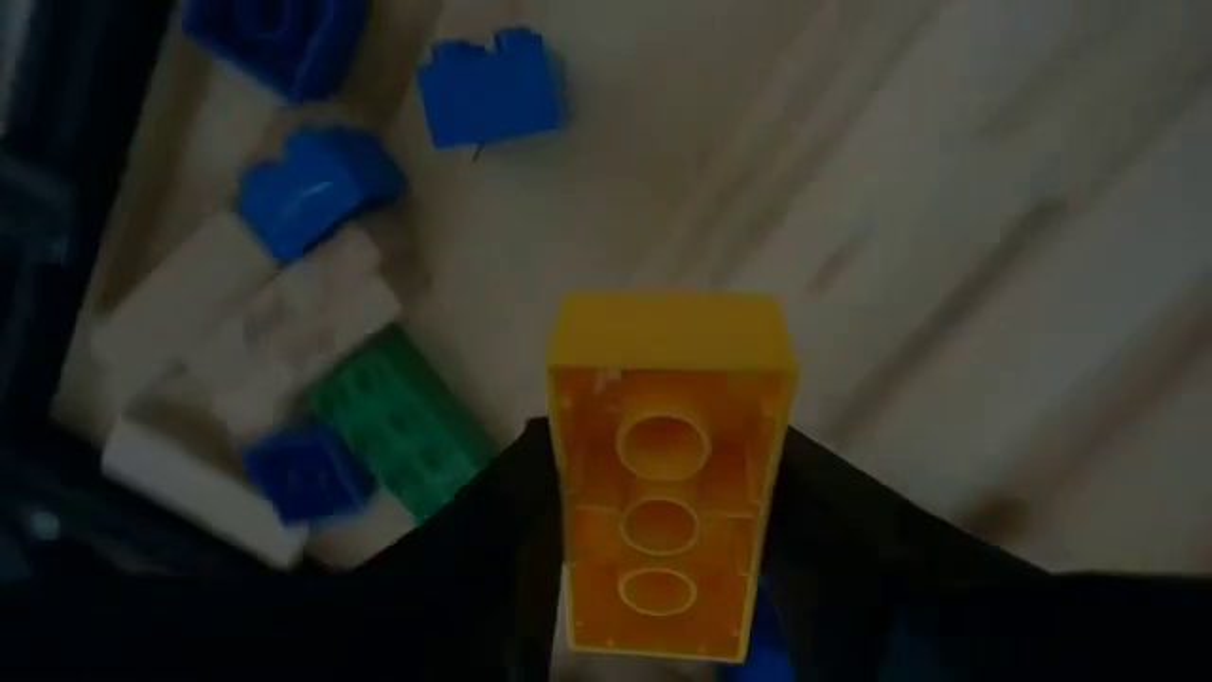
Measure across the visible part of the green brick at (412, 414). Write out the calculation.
Actual size ≈ 3.5 cm
Edge pixels: (362, 459), (444, 387)
Size in pixels = √((444 - 362)² + (459 - 387)²) = 109 px
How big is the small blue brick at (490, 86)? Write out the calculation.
Actual size ≈ 3.2 cm
Edge pixels: (423, 100), (553, 75)
Size in pixels = √((553 - 423)² + (100 - 75)²) = 132 px
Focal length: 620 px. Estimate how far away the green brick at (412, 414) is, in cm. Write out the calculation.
Depth = focal length × actual size / size in pixels = 620 × 3.5 / 109 = 19.9 cm
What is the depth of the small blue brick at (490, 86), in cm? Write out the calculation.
Depth = focal length × actual size / size in pixels = 620 × 3.2 / 132 = 15.0 cm
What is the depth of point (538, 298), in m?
0.20
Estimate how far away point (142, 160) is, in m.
0.19
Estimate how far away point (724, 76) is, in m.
0.17
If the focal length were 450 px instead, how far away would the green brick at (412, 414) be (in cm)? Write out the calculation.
Depth = focal length × actual size / size in pixels = 450 × 3.5 / 109 = 14.4 cm
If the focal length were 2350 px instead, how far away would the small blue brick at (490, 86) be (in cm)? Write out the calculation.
Depth = focal length × actual size / size in pixels = 2350 × 3.2 / 132 = 57.0 cm
